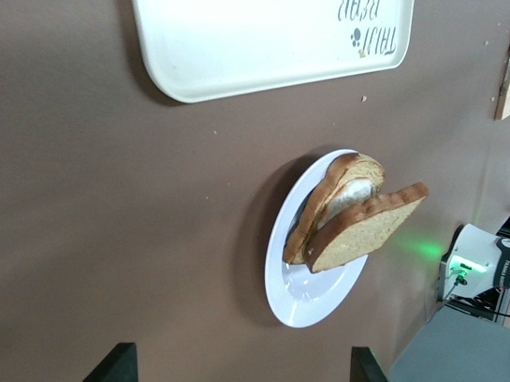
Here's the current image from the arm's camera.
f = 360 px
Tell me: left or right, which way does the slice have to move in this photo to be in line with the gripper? Left
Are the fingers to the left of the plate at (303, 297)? Yes
